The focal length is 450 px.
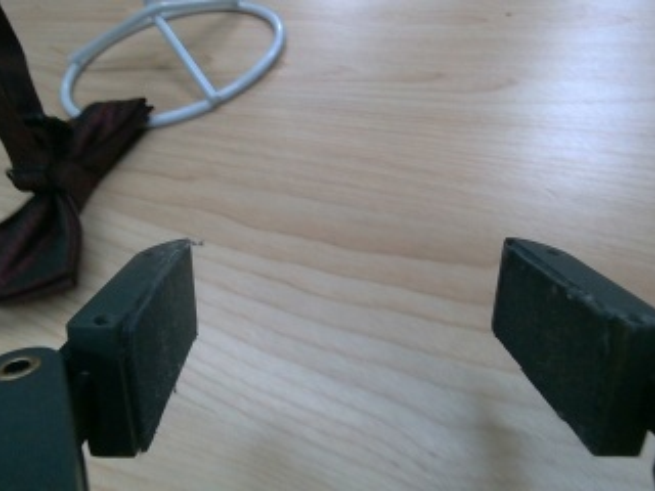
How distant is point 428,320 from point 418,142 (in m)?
0.08

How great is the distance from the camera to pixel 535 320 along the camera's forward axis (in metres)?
0.09

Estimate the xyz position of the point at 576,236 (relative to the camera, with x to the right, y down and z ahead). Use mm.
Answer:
(82, -3, 149)

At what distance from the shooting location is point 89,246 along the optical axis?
0.576ft

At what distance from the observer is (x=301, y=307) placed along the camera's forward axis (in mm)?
145

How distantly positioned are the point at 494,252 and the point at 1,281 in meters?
0.17

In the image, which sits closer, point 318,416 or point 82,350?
point 82,350

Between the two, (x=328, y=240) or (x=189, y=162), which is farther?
(x=189, y=162)

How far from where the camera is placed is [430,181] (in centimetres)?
17.3

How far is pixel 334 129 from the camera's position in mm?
201

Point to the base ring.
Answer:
[189,58]

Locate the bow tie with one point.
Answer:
[31, 232]

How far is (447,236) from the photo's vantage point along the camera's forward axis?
0.511ft

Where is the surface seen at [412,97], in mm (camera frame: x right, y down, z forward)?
(39, -69, 208)

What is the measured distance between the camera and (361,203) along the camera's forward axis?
6.72 inches

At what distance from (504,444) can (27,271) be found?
0.533 feet

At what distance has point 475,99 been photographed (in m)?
0.20

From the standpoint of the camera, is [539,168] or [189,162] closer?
[539,168]

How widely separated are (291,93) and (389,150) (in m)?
0.07
